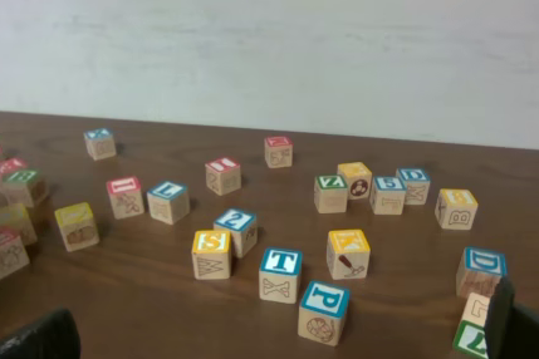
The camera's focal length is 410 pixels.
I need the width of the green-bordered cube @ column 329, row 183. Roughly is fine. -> 3 cm.
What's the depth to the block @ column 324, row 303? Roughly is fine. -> 28 cm.
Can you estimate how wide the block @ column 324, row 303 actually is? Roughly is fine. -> 3 cm.
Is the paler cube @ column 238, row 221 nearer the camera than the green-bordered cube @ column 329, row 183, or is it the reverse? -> The paler cube.
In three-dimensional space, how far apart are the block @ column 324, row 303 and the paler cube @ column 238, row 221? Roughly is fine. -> 12 cm.
